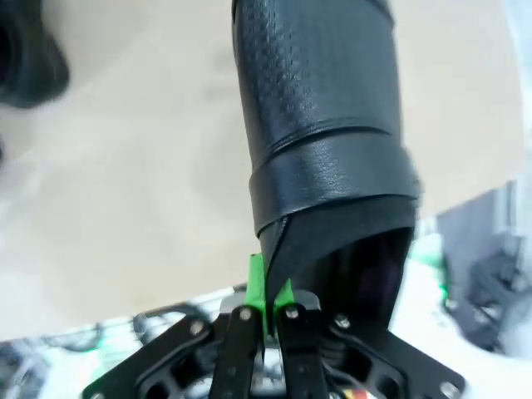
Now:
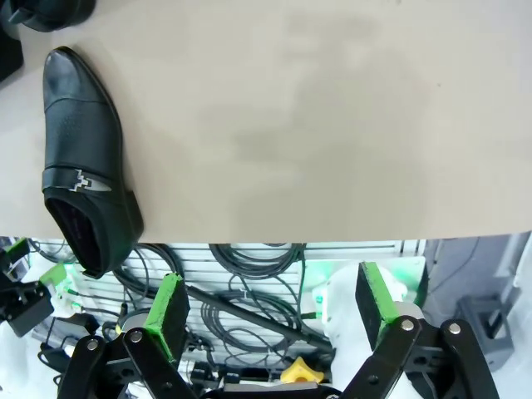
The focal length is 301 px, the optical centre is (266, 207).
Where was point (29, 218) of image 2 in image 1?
[44, 314]
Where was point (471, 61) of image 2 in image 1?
[435, 44]
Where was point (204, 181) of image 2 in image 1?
[226, 226]
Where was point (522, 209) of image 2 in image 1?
[512, 158]
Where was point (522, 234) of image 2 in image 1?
[507, 186]
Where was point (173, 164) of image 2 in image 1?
[191, 217]
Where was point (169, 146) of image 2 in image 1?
[183, 201]
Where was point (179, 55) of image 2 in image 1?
[173, 107]
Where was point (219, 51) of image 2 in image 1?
[213, 94]
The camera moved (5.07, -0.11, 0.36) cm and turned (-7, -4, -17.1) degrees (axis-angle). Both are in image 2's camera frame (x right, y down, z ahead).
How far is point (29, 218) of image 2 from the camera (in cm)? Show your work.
Same point in image 1: (44, 314)
Lens distortion: too large to triangulate
Depth ~ 42.3 cm
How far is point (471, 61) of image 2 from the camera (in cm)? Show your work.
Same point in image 1: (435, 44)
Lens distortion: too large to triangulate
Depth ~ 22.1 cm
